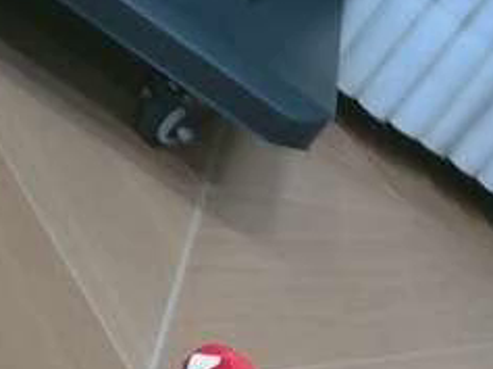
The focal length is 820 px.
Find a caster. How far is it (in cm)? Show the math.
Position in the image: (163, 105)
Edges: (138, 111), (192, 111)
Size in the image = 192 - 138 = 54 px
Physical size ≈ 3.2 cm
Depth = focal length × physical size / size in the image = 820 × 3.2 / 54 = 48.6 cm
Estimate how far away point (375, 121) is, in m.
0.81
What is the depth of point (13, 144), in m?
0.41
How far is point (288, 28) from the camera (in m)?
0.52
